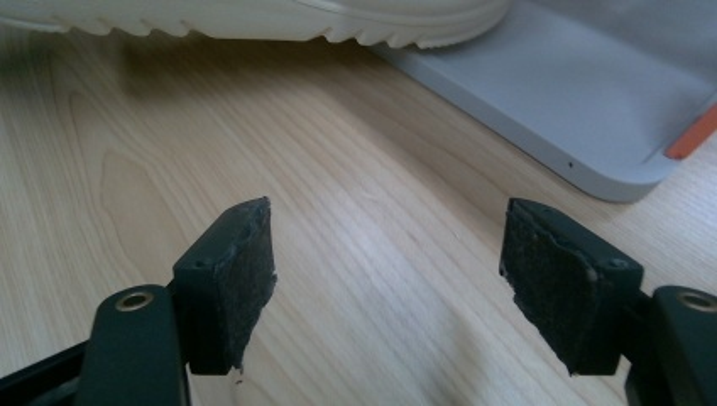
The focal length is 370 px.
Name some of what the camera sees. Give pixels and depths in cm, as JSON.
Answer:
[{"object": "clog sole", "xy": [254, 21], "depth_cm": 17.4}]

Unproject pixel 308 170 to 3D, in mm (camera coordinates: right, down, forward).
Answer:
(-22, -15, 169)

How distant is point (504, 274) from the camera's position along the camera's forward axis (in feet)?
0.338

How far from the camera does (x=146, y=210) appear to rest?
6.23 inches

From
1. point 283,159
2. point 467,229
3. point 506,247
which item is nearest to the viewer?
point 506,247

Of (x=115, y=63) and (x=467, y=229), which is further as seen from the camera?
(x=115, y=63)

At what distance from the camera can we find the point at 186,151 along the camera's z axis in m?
0.177

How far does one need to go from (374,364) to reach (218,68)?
18.3 centimetres

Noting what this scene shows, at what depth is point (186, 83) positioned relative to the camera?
207mm

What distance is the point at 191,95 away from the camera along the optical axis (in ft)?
0.659

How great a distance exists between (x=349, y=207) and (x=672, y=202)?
13.7cm

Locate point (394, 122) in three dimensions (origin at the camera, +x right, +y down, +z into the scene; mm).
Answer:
(19, -40, 185)

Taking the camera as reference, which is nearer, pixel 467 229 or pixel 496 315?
pixel 496 315

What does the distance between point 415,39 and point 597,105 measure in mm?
96

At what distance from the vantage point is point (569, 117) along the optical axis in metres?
0.173

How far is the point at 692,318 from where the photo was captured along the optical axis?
0.058 m

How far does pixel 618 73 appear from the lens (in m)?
0.192

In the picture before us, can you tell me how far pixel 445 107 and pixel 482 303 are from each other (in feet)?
0.340
